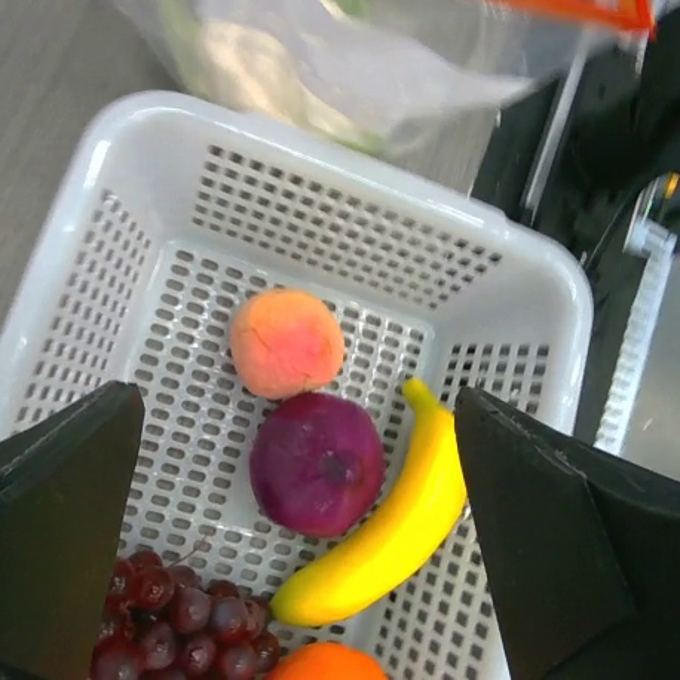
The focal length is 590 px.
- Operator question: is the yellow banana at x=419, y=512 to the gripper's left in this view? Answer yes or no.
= No.
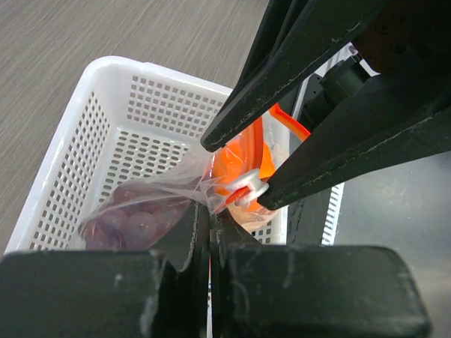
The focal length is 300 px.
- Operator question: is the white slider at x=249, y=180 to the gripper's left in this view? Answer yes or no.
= No.
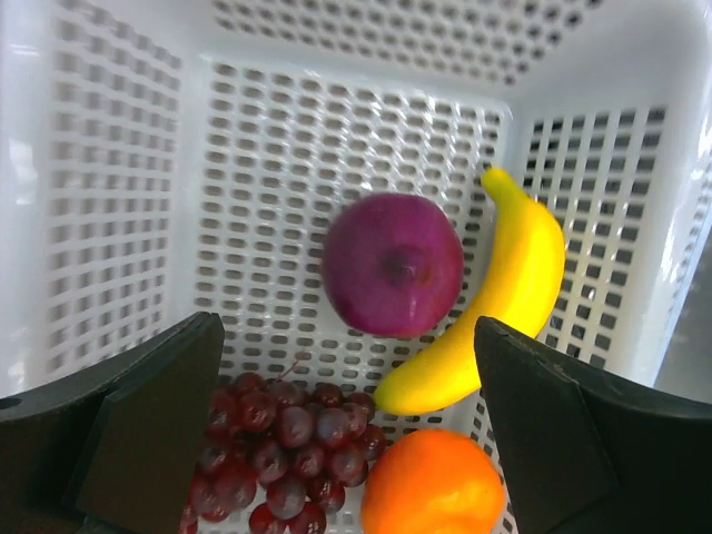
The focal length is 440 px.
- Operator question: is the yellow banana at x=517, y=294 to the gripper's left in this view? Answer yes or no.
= No.
